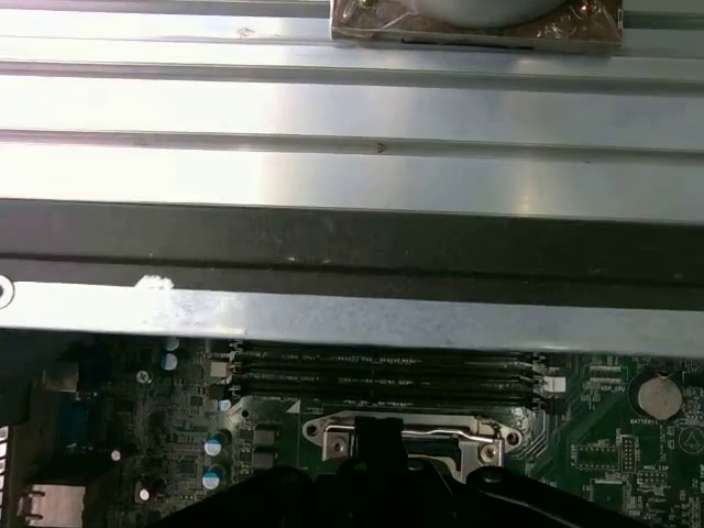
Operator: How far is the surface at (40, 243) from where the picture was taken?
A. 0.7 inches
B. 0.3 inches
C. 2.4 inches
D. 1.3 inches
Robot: C
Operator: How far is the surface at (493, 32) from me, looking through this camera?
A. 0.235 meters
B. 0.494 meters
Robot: A
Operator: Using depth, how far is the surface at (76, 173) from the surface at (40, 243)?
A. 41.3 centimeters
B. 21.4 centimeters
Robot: B
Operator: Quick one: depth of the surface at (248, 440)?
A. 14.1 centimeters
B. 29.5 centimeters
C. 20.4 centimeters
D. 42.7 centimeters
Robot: C
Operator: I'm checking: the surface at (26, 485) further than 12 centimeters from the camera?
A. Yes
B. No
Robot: A
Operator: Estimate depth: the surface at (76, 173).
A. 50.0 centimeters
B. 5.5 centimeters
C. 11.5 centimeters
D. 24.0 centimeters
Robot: D
